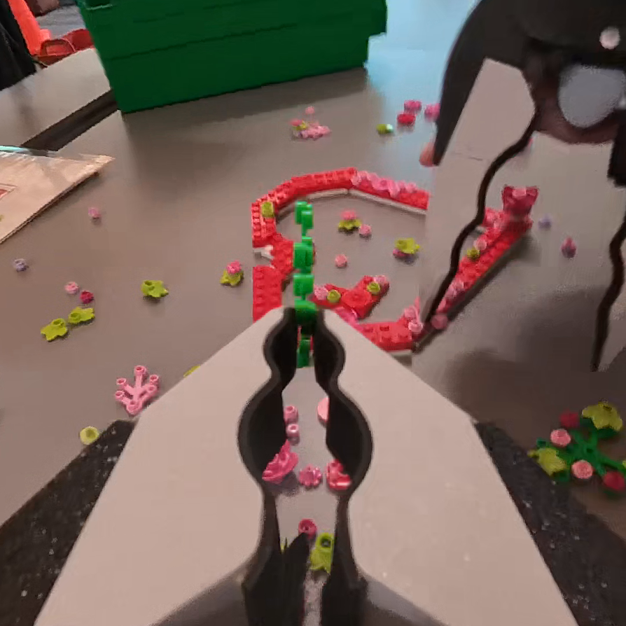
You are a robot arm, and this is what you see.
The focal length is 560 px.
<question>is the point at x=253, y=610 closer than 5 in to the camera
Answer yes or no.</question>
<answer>Yes.</answer>
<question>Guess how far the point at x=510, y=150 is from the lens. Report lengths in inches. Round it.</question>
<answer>Approximately 9 in.</answer>
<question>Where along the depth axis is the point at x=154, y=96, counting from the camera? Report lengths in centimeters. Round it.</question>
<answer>Approximately 59 cm.</answer>
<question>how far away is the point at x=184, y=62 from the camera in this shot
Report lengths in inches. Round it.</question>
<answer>Approximately 23 in.</answer>
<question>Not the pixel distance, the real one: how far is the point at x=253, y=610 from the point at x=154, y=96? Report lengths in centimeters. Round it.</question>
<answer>Approximately 59 cm.</answer>
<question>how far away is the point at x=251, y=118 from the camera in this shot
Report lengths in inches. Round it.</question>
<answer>Approximately 22 in.</answer>
